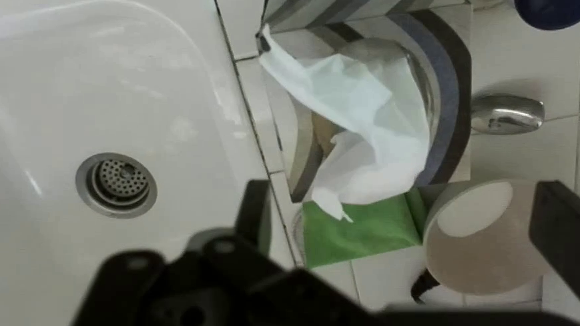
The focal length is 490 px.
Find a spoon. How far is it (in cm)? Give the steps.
Location: (508, 115)
Edge pixels: (507, 94), (507, 135)
Apparent span = 135 - 94 = 41 px
Physical span ≈ 3.4 cm
Distance = focal length · physical span / apparent span = 490 · 3.4 / 41 = 40.6 cm
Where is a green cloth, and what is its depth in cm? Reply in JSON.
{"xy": [358, 231], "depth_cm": 45.7}
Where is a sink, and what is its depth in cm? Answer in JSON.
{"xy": [49, 102], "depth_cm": 61.2}
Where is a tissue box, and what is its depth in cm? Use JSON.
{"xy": [448, 81], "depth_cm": 26.6}
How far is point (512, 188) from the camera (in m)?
0.439
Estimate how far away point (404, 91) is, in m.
0.244
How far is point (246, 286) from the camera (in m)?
0.099
